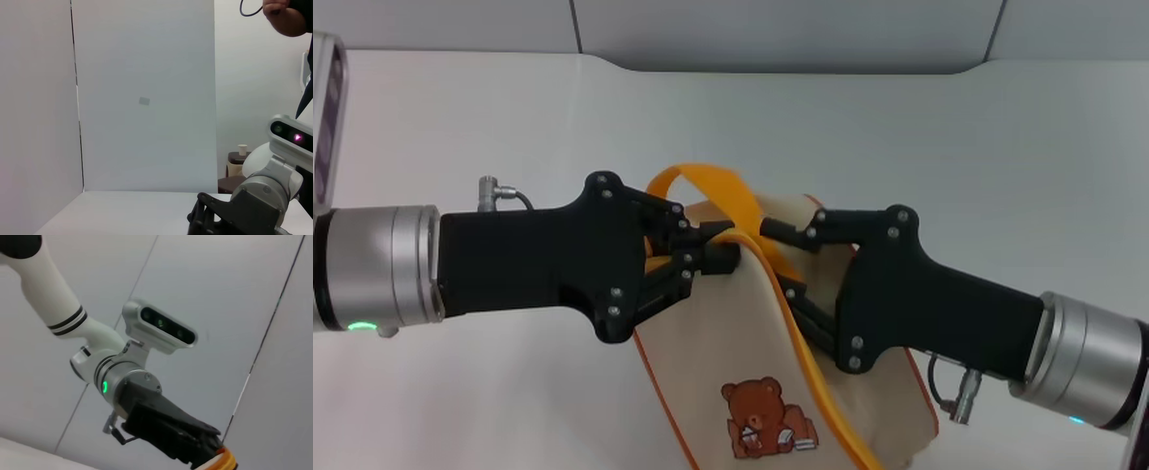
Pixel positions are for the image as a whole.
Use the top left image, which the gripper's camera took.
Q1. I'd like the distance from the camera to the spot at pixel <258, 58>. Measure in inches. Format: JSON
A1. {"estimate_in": 95.0}

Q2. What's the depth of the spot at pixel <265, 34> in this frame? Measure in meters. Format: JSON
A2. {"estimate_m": 2.374}

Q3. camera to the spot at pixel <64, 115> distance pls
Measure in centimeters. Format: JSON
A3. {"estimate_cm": 81.3}

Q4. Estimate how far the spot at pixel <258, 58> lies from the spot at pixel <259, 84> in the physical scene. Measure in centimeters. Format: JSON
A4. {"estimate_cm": 21.4}

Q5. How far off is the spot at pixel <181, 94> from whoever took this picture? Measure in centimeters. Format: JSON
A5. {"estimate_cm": 83.9}

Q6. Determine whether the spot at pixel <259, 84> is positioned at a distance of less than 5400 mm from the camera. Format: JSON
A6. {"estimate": true}

